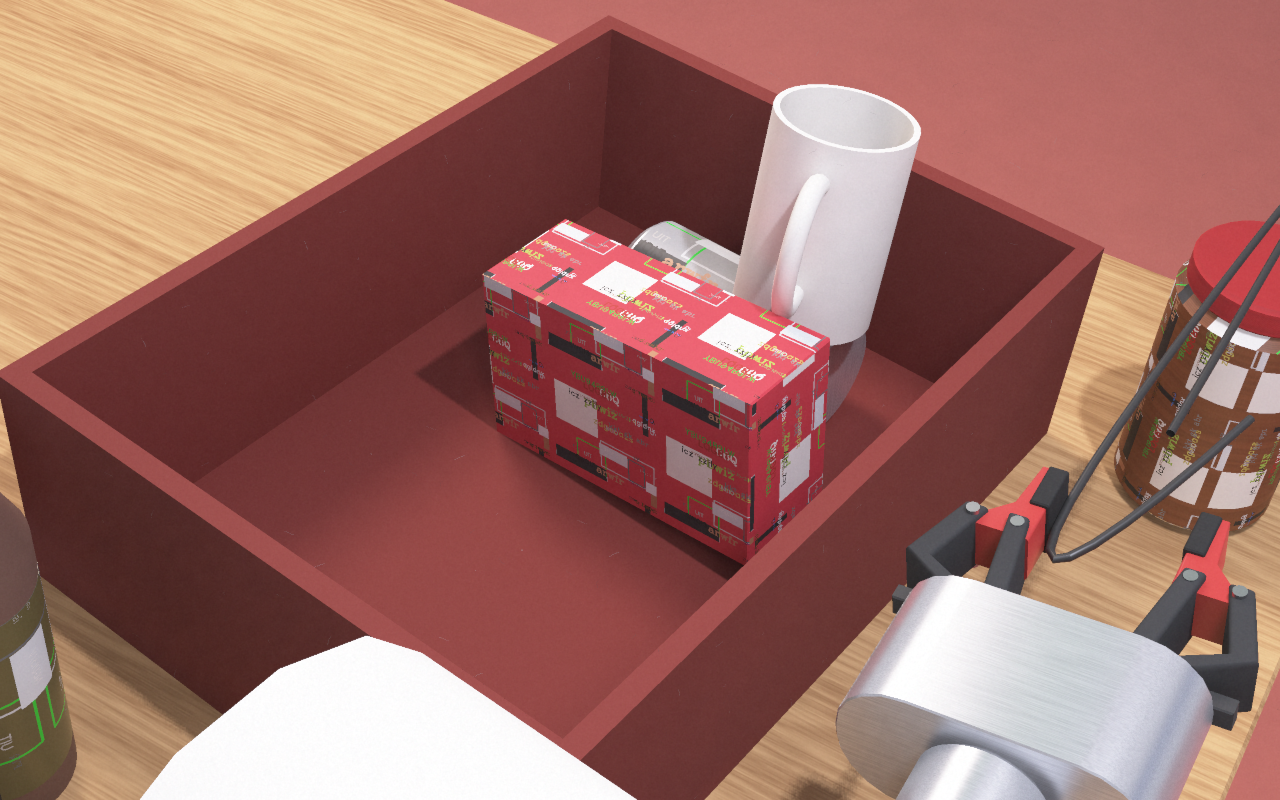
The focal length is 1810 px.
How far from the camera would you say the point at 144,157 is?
41.54 inches

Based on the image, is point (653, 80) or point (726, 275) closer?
point (726, 275)

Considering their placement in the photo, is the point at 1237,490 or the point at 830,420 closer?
the point at 1237,490

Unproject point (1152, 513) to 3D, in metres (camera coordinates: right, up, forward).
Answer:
(0.251, -0.056, 0.889)

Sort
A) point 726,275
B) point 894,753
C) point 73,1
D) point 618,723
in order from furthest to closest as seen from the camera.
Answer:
point 73,1 → point 726,275 → point 618,723 → point 894,753

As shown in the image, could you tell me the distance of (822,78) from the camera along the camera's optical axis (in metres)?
2.37

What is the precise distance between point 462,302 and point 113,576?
27.7 centimetres

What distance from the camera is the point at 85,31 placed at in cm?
115.1

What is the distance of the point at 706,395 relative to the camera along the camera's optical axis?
0.78 m

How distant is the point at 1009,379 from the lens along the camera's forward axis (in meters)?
0.83

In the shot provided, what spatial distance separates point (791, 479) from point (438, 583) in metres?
0.17

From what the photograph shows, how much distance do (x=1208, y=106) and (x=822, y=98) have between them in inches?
67.05

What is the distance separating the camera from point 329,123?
3.594 feet

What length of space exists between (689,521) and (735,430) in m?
0.07

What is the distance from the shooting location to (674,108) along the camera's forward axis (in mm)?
971

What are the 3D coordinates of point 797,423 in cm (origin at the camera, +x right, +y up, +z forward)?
(7.0, -1.0, 80.4)

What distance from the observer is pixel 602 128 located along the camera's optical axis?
1.01 m
